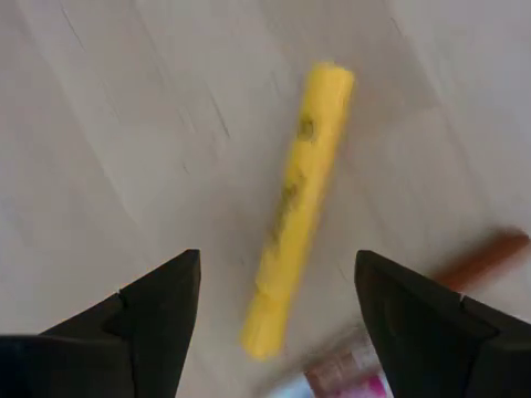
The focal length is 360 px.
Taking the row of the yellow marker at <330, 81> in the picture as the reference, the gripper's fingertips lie below it.
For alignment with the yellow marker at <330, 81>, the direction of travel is right.
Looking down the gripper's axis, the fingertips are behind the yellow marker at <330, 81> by 4.2 cm.
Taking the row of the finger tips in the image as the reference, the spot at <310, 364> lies below it.
